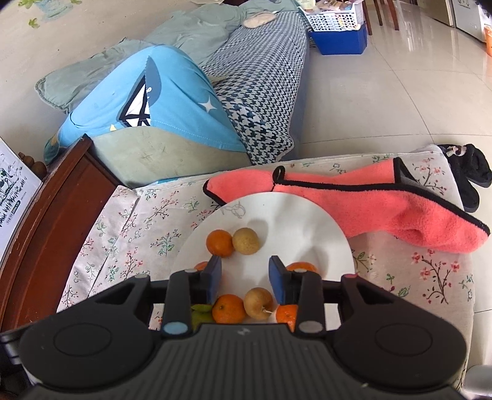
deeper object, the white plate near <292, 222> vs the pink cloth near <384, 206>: white plate
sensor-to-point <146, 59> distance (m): 0.247
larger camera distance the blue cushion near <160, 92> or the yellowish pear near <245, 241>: blue cushion
